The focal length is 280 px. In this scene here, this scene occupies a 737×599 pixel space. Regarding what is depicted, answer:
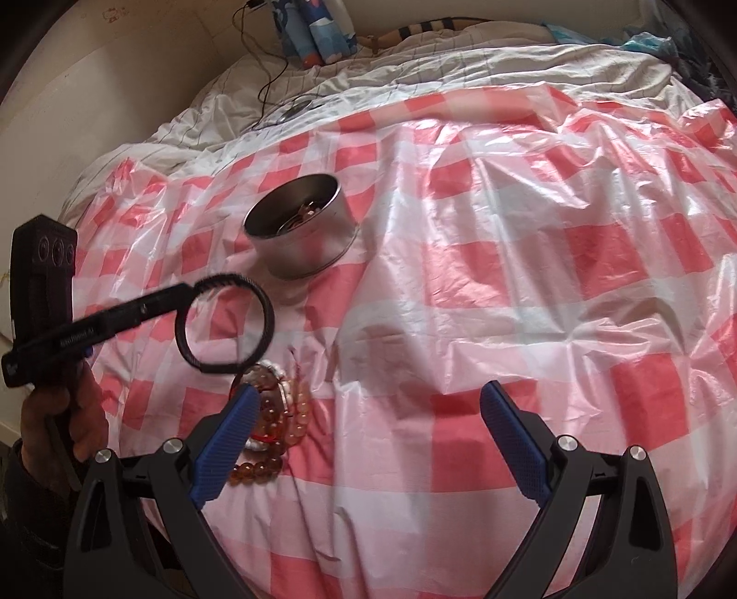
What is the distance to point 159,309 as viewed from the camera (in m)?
0.16

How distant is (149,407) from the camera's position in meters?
0.20

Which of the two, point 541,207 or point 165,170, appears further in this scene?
point 165,170

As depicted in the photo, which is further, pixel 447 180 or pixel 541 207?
pixel 447 180

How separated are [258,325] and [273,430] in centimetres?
9.4

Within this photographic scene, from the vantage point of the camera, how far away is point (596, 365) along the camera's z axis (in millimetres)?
121

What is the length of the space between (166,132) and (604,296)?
87.3 cm

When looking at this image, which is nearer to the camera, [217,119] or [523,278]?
[523,278]

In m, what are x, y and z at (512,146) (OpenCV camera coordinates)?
(0.149, -0.169, 0.233)

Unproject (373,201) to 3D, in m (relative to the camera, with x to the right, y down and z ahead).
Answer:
(0.003, -0.103, 0.258)

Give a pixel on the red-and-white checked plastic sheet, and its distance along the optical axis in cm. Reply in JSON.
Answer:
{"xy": [506, 277], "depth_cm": 17.4}

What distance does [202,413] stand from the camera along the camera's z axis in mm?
191

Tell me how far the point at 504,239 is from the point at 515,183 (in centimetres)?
6.2

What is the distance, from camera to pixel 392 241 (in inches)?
7.62

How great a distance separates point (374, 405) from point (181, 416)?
0.567 feet

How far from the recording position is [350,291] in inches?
8.21

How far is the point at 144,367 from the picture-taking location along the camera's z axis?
0.23 meters

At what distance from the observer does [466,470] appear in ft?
0.37
